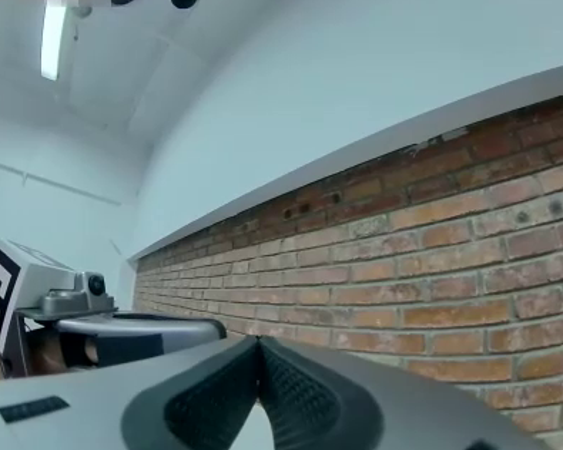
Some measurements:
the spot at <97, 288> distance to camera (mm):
147
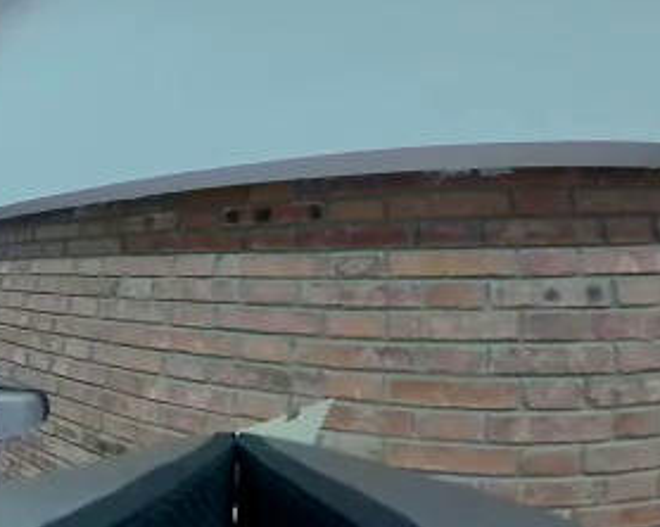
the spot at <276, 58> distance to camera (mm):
704
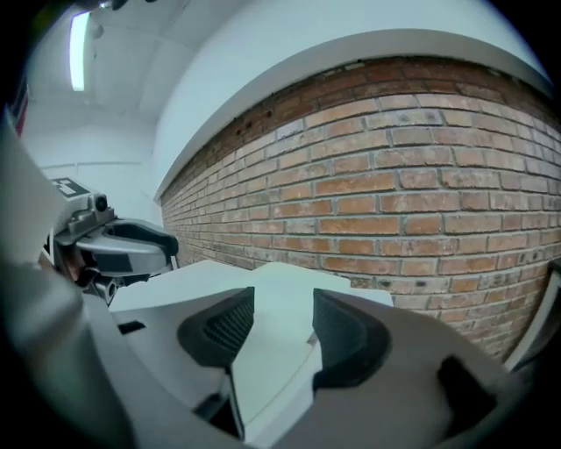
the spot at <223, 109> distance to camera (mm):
433
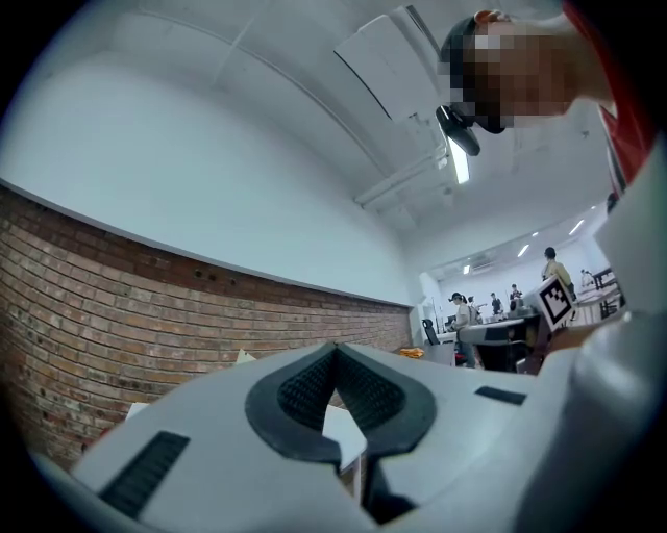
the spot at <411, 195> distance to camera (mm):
2416
